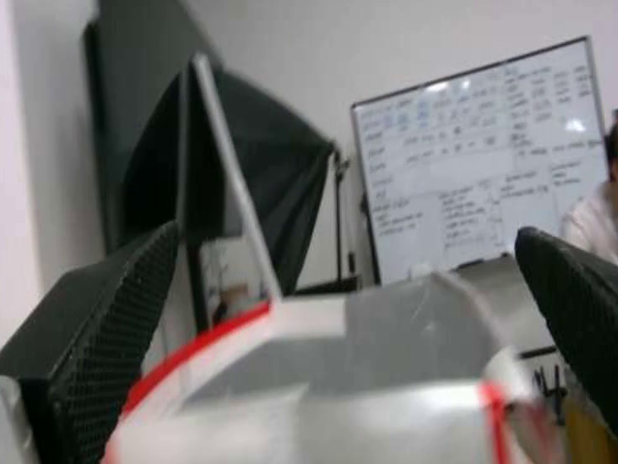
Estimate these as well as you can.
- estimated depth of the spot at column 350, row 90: 267.6 cm
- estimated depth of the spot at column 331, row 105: 269.3 cm
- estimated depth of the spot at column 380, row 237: 252.3 cm
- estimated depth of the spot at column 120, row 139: 78.4 cm
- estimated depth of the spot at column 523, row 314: 273.0 cm
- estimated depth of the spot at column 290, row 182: 134.6 cm
